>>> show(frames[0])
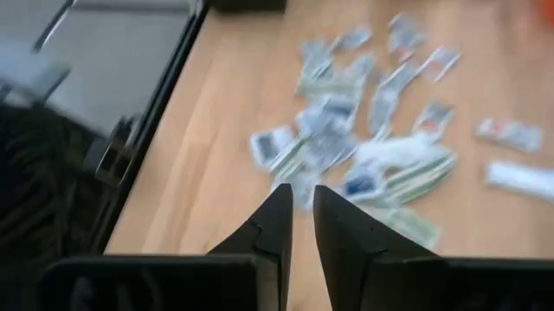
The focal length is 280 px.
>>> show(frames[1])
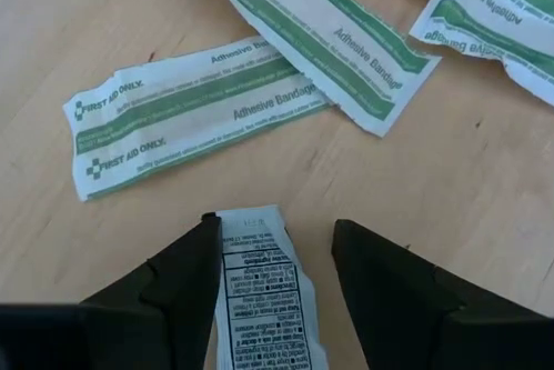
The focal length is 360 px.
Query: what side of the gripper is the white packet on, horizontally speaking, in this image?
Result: right
